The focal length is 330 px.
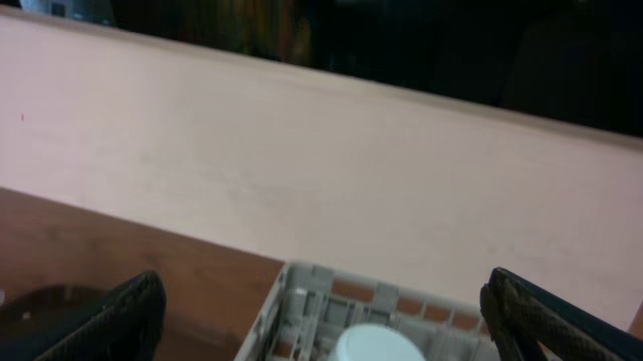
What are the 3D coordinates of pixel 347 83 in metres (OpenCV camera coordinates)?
(0.051, -0.171, 0.584)

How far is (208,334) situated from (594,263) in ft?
2.220

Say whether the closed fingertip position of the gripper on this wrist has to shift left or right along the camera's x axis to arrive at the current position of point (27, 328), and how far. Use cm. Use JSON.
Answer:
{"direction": "left", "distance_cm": 34.4}

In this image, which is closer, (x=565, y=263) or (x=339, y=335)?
(x=339, y=335)

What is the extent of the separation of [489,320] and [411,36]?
0.579 metres

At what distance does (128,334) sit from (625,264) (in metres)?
0.801

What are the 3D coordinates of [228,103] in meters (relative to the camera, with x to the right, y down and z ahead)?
(-0.170, -0.142, 0.614)

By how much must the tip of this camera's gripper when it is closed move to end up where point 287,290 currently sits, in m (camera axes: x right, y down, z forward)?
(-0.043, 0.123, 0.368)

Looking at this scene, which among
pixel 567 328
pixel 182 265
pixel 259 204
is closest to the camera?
pixel 567 328

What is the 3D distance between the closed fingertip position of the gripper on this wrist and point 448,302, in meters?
0.422

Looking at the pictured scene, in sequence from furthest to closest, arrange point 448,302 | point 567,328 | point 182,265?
1. point 182,265
2. point 448,302
3. point 567,328

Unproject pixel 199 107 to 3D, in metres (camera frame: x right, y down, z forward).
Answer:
(-0.228, -0.137, 0.622)

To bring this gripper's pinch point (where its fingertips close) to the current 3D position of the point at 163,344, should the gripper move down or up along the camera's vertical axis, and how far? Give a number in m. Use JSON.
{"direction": "down", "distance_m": 0.171}

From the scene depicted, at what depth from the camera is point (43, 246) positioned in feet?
1.778

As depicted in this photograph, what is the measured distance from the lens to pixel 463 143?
58.0cm

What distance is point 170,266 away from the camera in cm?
56.5

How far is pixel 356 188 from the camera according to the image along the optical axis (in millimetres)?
617

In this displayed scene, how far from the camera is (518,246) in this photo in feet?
1.982

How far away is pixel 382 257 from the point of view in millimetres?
639

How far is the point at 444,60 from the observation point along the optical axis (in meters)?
0.579

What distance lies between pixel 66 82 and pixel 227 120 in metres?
0.341

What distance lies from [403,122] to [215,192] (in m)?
0.386

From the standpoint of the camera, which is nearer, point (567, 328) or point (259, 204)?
point (567, 328)

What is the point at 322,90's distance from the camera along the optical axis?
23.24 inches

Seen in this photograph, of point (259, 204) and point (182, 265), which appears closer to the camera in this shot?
point (182, 265)

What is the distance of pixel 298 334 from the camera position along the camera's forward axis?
0.449 m

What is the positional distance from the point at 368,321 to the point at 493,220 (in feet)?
1.021
